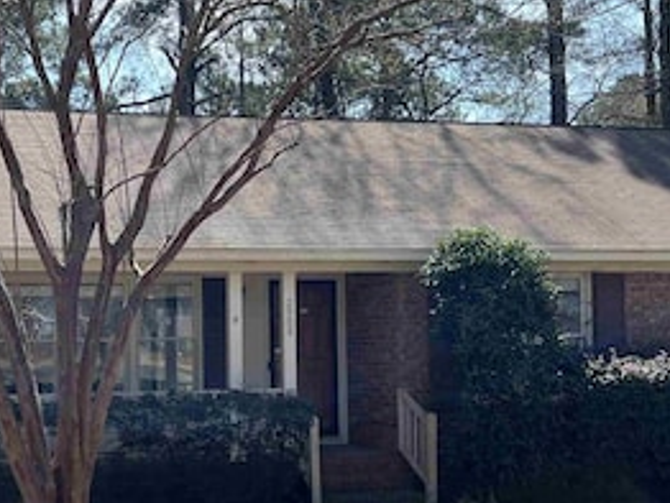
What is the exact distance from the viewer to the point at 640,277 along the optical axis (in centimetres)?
1500

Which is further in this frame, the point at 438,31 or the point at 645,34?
the point at 645,34

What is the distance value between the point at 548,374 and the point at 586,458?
0.92 meters

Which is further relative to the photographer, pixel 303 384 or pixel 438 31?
pixel 303 384

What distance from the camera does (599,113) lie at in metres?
30.6

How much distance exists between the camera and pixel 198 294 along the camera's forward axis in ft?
47.9

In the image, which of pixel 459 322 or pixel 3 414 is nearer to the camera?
pixel 3 414

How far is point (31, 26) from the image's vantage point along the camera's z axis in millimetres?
8402

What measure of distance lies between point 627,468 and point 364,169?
520 centimetres

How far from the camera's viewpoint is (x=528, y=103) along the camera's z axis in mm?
27260

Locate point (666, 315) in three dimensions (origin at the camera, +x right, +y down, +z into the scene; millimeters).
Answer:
(3726, 737, 15072)

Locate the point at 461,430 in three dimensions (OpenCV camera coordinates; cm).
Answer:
(123, 176, 1273)

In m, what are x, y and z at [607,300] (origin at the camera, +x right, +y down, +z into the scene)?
(3.04, 0.56, 14.89)

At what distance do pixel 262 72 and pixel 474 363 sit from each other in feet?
17.9

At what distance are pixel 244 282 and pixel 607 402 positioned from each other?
14.2ft

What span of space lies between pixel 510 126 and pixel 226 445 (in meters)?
8.75

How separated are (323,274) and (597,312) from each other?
10.2ft

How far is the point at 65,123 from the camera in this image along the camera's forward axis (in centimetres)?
813

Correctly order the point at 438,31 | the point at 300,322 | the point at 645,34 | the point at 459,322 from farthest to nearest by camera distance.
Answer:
the point at 645,34
the point at 300,322
the point at 459,322
the point at 438,31

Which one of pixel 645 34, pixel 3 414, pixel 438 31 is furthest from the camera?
pixel 645 34

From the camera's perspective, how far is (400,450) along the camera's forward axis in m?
13.7

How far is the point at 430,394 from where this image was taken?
1371 centimetres

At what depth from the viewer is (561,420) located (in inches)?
496
